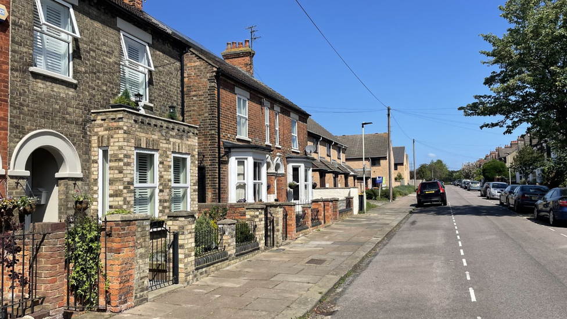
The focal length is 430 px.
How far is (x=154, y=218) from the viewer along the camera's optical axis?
10.9m

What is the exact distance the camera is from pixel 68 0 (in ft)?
31.7

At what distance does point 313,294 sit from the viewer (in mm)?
7285

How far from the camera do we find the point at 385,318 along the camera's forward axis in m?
6.14

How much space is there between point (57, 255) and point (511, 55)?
22400 mm

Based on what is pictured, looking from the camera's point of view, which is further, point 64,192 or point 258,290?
point 64,192

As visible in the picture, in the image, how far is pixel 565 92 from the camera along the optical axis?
20.5 m

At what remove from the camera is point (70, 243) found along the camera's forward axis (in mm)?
6168

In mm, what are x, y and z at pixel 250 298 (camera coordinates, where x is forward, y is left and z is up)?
(7035, 552, -2302)

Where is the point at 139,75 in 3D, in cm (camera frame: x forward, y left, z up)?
(1223, 414, 242)

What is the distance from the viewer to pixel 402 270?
31.4ft

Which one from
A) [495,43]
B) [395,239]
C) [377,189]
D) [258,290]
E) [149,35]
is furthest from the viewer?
[377,189]

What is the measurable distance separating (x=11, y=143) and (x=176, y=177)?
4810mm

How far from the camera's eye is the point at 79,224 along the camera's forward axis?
20.7 ft

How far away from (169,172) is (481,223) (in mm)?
13867

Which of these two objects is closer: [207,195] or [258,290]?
[258,290]

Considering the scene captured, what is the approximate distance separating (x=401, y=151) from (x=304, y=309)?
69310mm

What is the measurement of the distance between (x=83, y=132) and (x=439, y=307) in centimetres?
846

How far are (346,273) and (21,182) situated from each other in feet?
22.5

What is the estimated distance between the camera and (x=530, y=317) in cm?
598

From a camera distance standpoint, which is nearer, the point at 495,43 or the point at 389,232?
the point at 389,232

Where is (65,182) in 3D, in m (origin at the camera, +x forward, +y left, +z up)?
(9.53, 4.87, -0.51)

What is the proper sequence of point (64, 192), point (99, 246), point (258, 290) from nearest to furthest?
point (99, 246) < point (258, 290) < point (64, 192)
